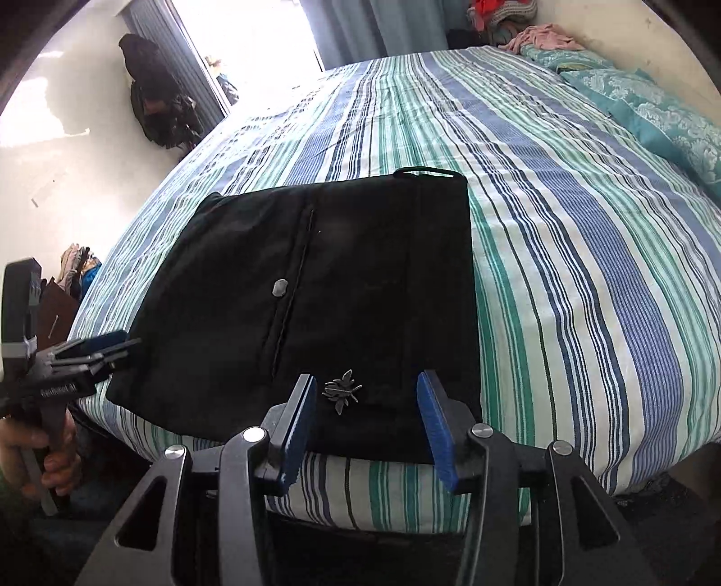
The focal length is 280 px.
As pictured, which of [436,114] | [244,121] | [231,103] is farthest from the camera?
[231,103]

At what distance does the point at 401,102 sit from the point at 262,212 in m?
0.52

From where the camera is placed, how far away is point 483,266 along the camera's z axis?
0.19m

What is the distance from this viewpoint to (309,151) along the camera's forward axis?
413 mm

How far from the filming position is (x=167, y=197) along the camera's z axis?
0.57 meters

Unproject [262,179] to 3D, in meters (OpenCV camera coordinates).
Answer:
(-0.164, -0.211, 0.392)

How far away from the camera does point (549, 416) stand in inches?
4.79

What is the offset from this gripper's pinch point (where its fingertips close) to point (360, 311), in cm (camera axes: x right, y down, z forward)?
(-0.3, -3.6, 1.1)

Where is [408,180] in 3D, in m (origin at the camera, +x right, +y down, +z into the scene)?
(0.030, -0.088, 0.172)

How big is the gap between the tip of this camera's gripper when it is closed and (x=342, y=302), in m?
0.04

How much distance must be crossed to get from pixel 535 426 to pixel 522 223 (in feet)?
0.54

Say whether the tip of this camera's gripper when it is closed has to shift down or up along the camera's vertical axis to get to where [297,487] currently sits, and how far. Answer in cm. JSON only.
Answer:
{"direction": "down", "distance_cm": 7.3}

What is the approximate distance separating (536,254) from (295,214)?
183mm

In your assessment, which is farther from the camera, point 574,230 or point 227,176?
point 227,176

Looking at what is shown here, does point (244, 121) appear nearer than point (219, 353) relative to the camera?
No

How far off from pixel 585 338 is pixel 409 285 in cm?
12.4

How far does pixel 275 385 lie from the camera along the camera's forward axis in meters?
0.13

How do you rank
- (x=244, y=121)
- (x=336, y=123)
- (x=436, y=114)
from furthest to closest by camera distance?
(x=244, y=121) → (x=336, y=123) → (x=436, y=114)

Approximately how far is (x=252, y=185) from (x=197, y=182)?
10.75 inches

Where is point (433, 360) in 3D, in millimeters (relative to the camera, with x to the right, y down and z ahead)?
(33, 24, 126)

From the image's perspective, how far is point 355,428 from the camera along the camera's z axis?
119mm

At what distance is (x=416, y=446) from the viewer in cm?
11.6

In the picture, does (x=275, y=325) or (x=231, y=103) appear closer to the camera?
(x=275, y=325)

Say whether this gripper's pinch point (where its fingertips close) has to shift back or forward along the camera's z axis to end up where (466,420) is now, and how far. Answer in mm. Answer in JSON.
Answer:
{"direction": "back", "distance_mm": 50}

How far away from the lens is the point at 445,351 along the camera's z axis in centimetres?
12.8

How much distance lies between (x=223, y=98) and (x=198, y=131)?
63.1cm

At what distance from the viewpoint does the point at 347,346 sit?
0.13m
